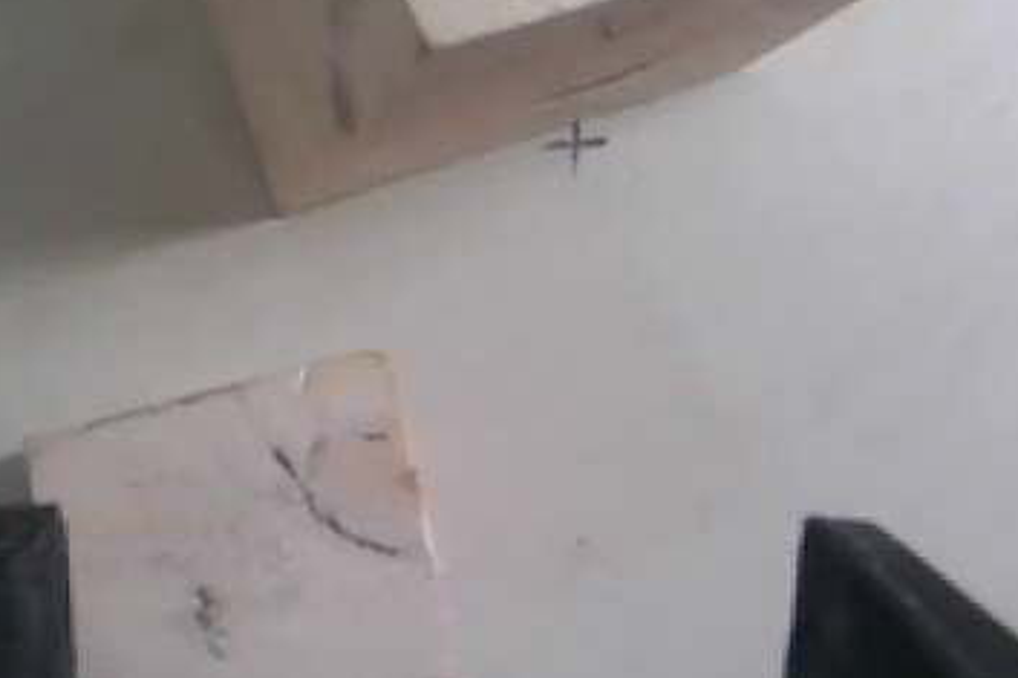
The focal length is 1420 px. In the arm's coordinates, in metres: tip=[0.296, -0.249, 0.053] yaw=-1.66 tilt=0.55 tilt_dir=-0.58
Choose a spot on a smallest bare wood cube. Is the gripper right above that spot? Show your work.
Smallest bare wood cube: pixel (260, 618)
Going straight down, the gripper lands at: (358, 572)
Offset right in the picture ~ -0.010 m
Offset up in the picture ~ -0.005 m
Picture right, in the arm's axes = (cos(yaw), sin(yaw)) = (cos(-1.66), sin(-1.66)) = (-0.089, -0.996)
Picture up, in the arm's axes = (-sin(yaw), cos(yaw)) = (0.996, -0.089)
Move = offset right * picture right + offset up * picture up = -0.010 * (-0.089, -0.996) + (-0.005) * (0.996, -0.089) = (-0.004, 0.010) m
Target = tip + move = (0.296, -0.249) + (-0.004, 0.010) = (0.292, -0.239) m
Length of the move = sqrt((-0.004)**2 + 0.010**2) = 0.011 m
Lined up (within 0.02 m)? 0.011 < 0.02, so yes
